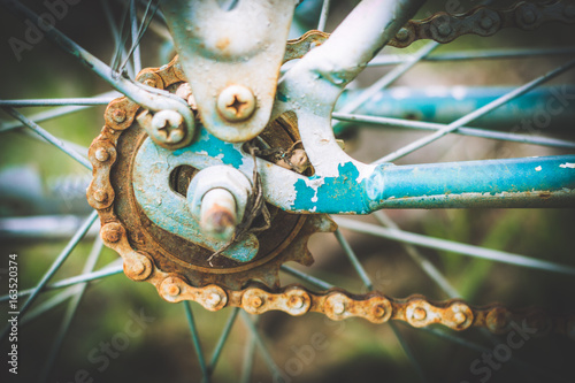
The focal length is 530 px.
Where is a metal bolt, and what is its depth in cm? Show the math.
Location: (219, 214)
Edges: (217, 188), (220, 239)
Size in the image = √((220 − 217)² + (239 − 188)²) = 51 px
Real size ≈ 1.3 cm
Distance from the camera = focal length × real size / size in the image = 530 × 1.3 / 51 = 13.5 cm
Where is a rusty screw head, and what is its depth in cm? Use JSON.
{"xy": [236, 102], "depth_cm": 13.8}
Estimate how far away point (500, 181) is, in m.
0.14
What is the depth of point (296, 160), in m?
0.15
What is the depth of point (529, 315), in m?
0.18
